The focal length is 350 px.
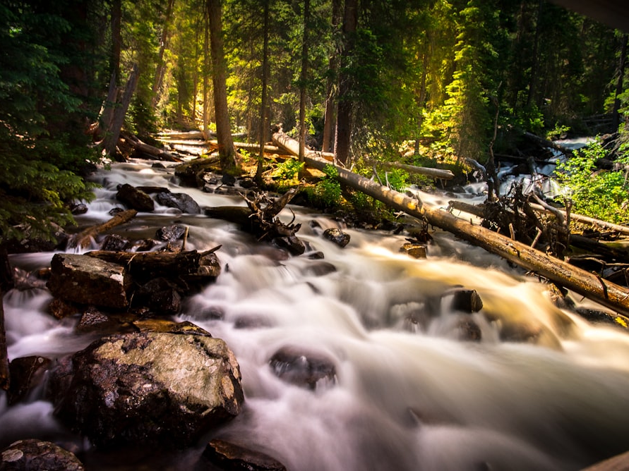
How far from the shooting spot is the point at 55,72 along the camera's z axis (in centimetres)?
435

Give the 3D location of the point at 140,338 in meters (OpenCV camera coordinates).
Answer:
(-1.74, 1.04, 3.55)

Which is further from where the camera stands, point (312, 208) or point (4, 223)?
point (312, 208)

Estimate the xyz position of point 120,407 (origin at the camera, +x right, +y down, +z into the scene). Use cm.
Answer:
(-167, 149, 305)

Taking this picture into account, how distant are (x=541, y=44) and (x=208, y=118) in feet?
96.2

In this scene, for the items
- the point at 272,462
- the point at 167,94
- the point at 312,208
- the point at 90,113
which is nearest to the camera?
the point at 272,462

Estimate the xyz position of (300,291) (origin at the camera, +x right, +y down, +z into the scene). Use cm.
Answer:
(-25, 104, 640)

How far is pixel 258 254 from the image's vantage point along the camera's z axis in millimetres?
7353

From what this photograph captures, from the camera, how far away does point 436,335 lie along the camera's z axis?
5.72 meters

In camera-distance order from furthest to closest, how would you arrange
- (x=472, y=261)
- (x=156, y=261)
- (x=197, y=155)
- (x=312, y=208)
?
(x=197, y=155) > (x=312, y=208) > (x=472, y=261) > (x=156, y=261)

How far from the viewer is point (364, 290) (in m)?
6.75

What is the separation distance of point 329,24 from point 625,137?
13199 mm

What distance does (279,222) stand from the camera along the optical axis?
8.08m

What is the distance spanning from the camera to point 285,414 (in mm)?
3845

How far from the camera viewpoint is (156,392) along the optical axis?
310 centimetres

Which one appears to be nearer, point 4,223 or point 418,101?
point 4,223

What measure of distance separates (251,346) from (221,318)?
2.44ft

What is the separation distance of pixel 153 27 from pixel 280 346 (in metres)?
25.7

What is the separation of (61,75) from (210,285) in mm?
6067

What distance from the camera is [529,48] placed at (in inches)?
1045

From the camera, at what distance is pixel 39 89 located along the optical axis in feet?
14.3

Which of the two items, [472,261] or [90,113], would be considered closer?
[90,113]

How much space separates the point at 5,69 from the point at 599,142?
555 inches
